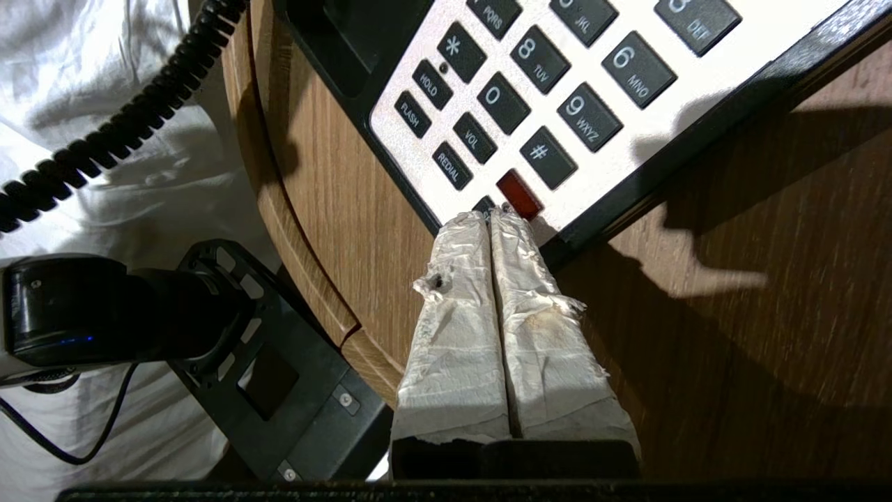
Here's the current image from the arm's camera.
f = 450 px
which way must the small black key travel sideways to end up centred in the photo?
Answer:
Left
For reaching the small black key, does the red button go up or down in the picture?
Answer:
Up
